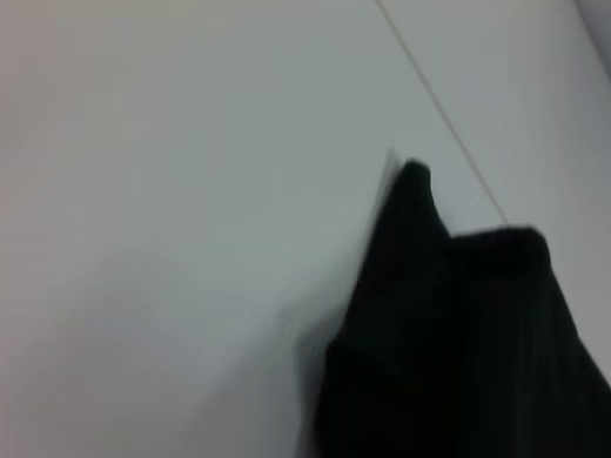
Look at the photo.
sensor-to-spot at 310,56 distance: 281mm.
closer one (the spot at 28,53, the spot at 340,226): The spot at 28,53.
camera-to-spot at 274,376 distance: 202mm.
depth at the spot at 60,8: 177mm.
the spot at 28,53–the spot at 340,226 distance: 129mm.
